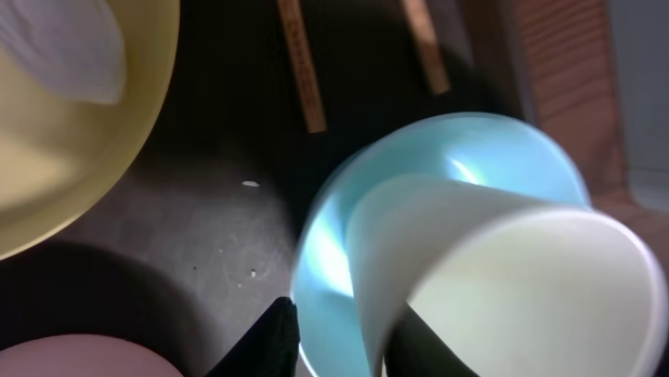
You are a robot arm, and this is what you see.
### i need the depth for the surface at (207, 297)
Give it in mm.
154 millimetres from the camera.

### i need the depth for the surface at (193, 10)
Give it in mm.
128 millimetres from the camera.

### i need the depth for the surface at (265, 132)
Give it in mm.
144 millimetres from the camera.

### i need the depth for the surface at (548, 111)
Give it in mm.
176 millimetres from the camera.

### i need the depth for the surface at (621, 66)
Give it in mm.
179 millimetres from the camera.

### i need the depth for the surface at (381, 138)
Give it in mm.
155 millimetres from the camera.

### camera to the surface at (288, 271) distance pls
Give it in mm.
Around 160 millimetres.

